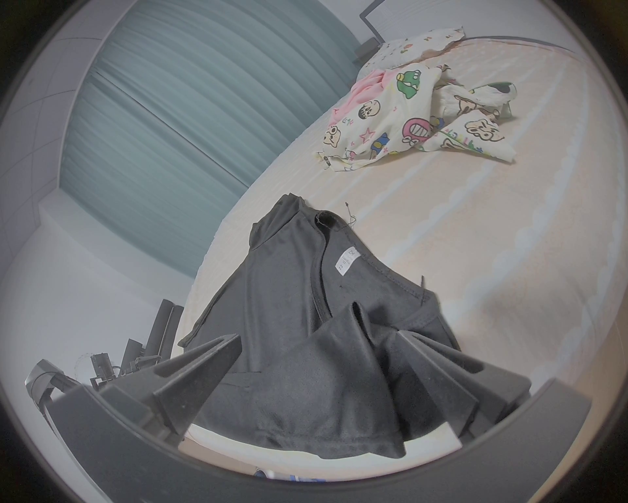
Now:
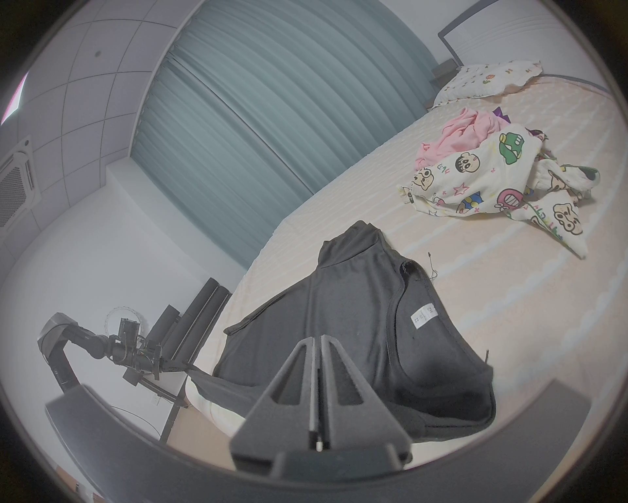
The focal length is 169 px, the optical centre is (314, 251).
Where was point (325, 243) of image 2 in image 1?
[254, 225]
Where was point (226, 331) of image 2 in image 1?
[180, 344]
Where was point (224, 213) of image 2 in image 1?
[162, 226]
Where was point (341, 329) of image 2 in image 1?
[274, 301]
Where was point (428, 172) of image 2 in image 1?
[334, 128]
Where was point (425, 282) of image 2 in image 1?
[344, 229]
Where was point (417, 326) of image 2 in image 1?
[342, 273]
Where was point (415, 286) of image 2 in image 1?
[336, 236]
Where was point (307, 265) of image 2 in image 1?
[242, 253]
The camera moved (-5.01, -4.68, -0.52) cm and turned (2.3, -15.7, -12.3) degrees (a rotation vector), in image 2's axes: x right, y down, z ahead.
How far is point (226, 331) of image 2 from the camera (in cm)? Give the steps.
Match in image 1: (180, 344)
Lens distortion: too large to triangulate
Estimated depth ≈ 50.2 cm
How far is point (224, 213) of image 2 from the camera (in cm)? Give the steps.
Match in image 1: (162, 226)
Lens distortion: too large to triangulate
Estimated depth ≈ 200.8 cm
